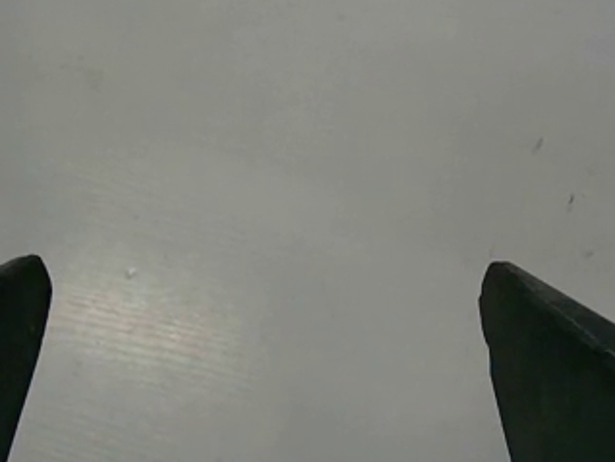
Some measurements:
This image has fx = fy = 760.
**Question:** Measure the straight-line distance from pixel x=118, y=304 to pixel x=538, y=360. I need it in centimetres. Just the number.
**Answer:** 31.6

**Question:** For pixel x=538, y=360 and pixel x=314, y=285, which is farther from the camera?
**Answer:** pixel x=314, y=285

**Question:** What's the camera depth reading for pixel x=474, y=205, in centimetres? Just the number.
**Answer:** 41.0

